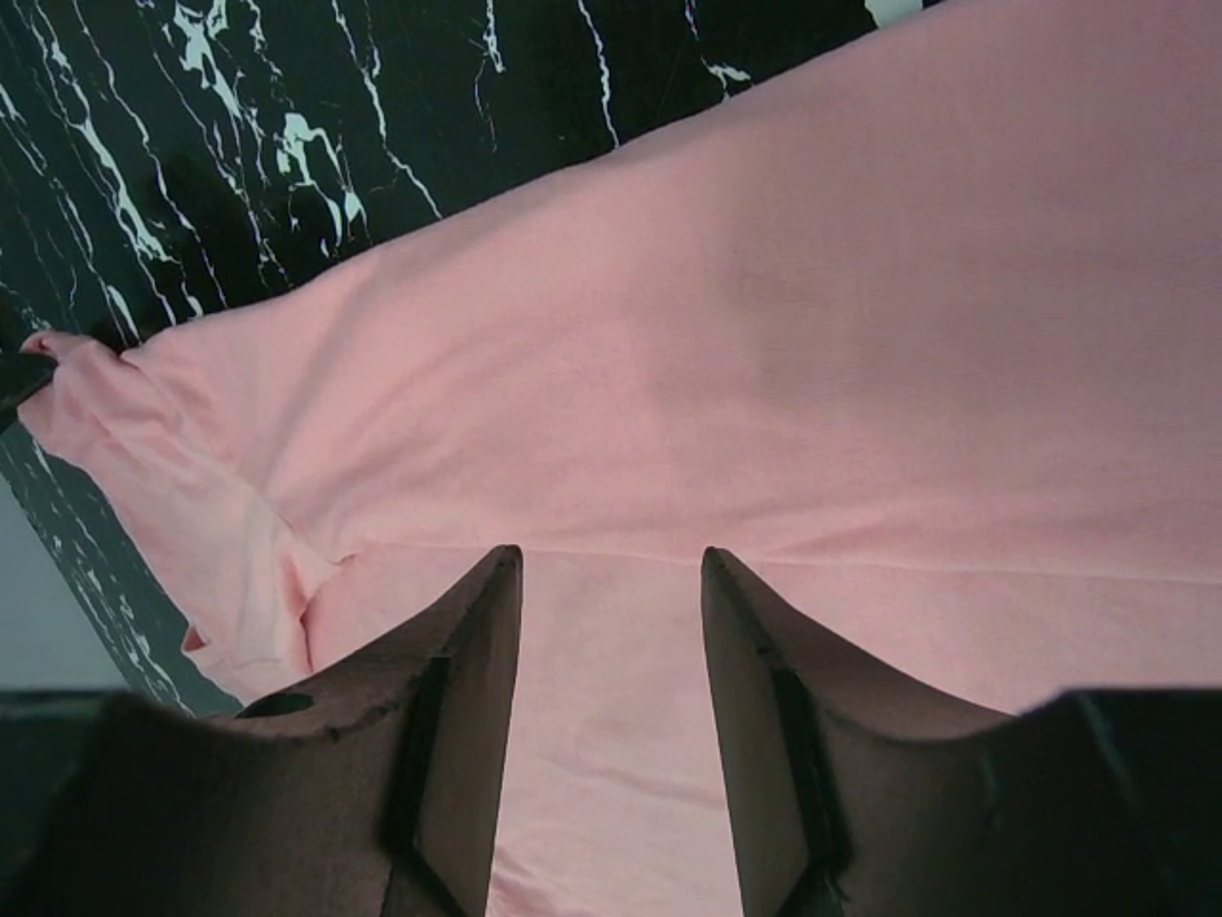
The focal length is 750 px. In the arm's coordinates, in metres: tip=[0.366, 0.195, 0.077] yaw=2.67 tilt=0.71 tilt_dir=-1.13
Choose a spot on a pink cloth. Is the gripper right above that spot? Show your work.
Pink cloth: pixel (871, 329)
Going straight down, the gripper lands at: (749, 450)
Offset right in the image: about 0.027 m
Offset up in the image: about 0.036 m
Image right, in the arm's axes = (cos(yaw), sin(yaw)) = (cos(2.67), sin(2.67)) = (-0.891, 0.454)
Image up, in the arm's axes = (-sin(yaw), cos(yaw)) = (-0.454, -0.891)
Move = offset right * image right + offset up * image up = 0.027 * (-0.891, 0.454) + 0.036 * (-0.454, -0.891) = (-0.040, -0.020) m
Target = tip + move = (0.366, 0.195) + (-0.040, -0.020) = (0.326, 0.175) m
Distance to move = sqrt((-0.040)^2 + (-0.020)^2) = 0.045 m
Lined up (within 0.02 m)? 0.045 >= 0.02, so no
